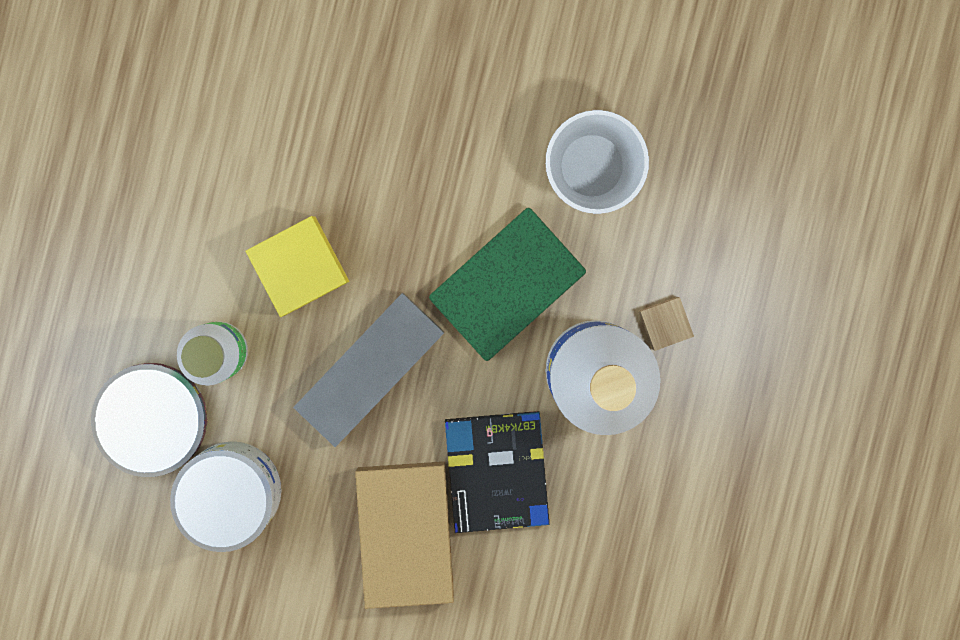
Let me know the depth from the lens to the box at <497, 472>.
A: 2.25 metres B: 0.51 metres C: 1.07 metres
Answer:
A
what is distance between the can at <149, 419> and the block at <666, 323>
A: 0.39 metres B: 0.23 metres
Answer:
A
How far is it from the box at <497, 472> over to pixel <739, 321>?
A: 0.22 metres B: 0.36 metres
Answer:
A
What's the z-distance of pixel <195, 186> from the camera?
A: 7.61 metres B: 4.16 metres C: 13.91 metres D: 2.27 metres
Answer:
D
